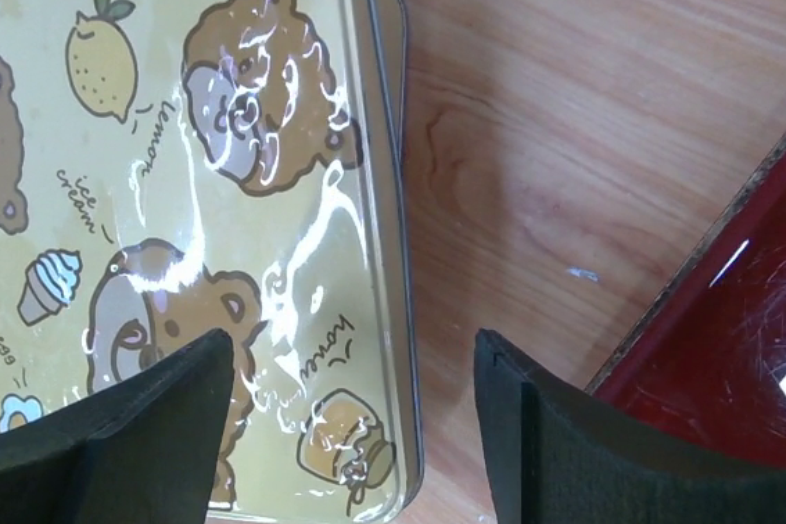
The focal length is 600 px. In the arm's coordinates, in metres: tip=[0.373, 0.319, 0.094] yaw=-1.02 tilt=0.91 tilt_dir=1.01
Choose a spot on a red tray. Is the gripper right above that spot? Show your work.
Red tray: pixel (783, 359)
Where the gripper would land: (376, 337)
Offset right in the picture ≈ 0.095 m
Offset up in the picture ≈ -0.006 m
Picture right, in the arm's axes = (cos(yaw), sin(yaw)) = (cos(-1.02), sin(-1.02)) = (0.523, -0.852)
Picture up, in the arm's axes = (-sin(yaw), cos(yaw)) = (0.852, 0.523)
Move = offset right × picture right + offset up × picture up = 0.095 × (0.523, -0.852) + (-0.006) × (0.852, 0.523) = (0.045, -0.084) m
Target = tip + move = (0.373, 0.319) + (0.045, -0.084) = (0.418, 0.235) m
Length of the move = √(0.045² + (-0.084)²) = 0.095 m
Lined up (within 0.02 m)? 0.095 ≥ 0.02, so no
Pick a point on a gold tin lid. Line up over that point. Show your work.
Gold tin lid: pixel (146, 89)
Where the gripper would land: (376, 337)
Offset right in the picture ≈ -0.072 m
Offset up in the picture ≈ 0.070 m
Picture right, in the arm's axes = (cos(yaw), sin(yaw)) = (cos(-1.02), sin(-1.02)) = (0.523, -0.852)
Picture up, in the arm's axes = (-sin(yaw), cos(yaw)) = (0.852, 0.523)
Move = offset right × picture right + offset up × picture up = -0.072 × (0.523, -0.852) + 0.070 × (0.852, 0.523) = (0.022, 0.098) m
Target = tip + move = (0.373, 0.319) + (0.022, 0.098) = (0.395, 0.417) m
Length of the move = √(0.022² + 0.098²) = 0.100 m
Lined up before moving (within 0.02 m)? 0.100 ≥ 0.02, so no
